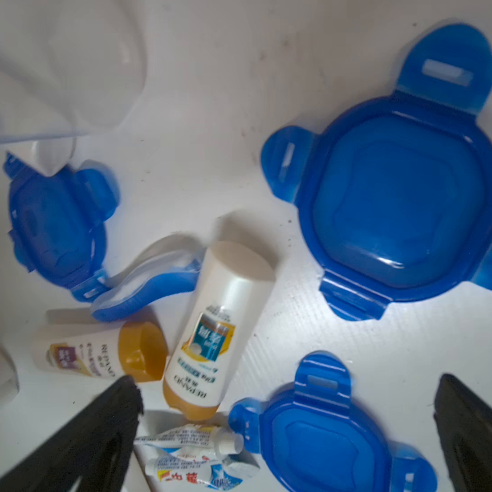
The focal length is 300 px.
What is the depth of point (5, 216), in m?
0.241
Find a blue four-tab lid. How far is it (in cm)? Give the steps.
Position in the image: (59, 207)
Edge pixels: (51, 281), (62, 168)
Size in pixels = √((62 − 51)² + (281 − 168)²) = 114 px
Actual size ≈ 8.5 cm
Depth = focal length × actual size ÷ size in pixels = 300 × 8.5 ÷ 114 = 22.4 cm
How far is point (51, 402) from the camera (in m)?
0.294
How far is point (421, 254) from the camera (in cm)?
13.8
